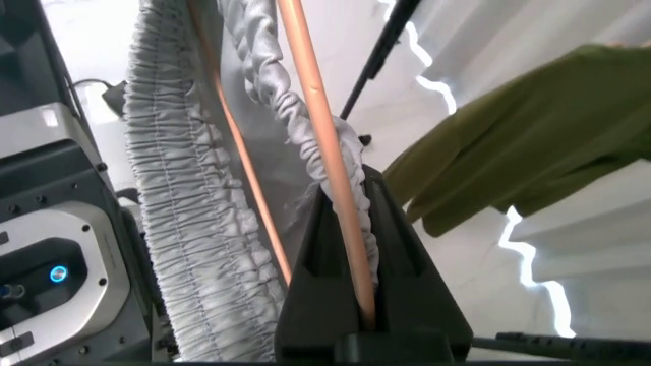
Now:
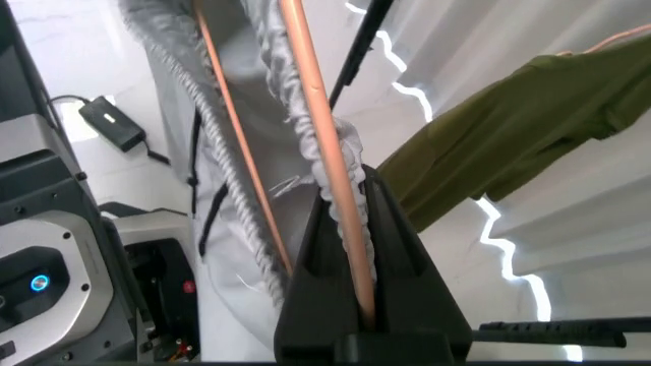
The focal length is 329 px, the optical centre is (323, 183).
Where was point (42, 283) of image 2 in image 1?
[61, 274]
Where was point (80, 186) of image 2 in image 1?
[101, 177]
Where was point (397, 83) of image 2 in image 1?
[421, 78]
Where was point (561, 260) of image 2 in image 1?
[586, 269]
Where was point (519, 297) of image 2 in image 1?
[536, 304]
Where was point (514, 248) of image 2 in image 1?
[534, 252]
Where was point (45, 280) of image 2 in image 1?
[64, 271]
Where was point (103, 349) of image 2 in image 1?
[118, 344]
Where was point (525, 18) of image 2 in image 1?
[564, 13]
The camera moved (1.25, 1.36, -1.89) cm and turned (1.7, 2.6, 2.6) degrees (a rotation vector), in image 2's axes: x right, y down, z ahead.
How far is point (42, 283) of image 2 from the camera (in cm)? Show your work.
Match in image 1: (61, 274)
Lens distortion: too large to triangulate
Depth by eye ~ 33.4 cm
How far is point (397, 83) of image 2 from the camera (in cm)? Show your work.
Match in image 1: (421, 78)
Lens distortion: small
With the camera's turn undone = (421, 78) rotated by (-1.7, -2.6, -2.6) degrees = (400, 86)
Shift in x = 400 - 397 = 3 px, too small to triangulate
Depth by eye ~ 160.9 cm
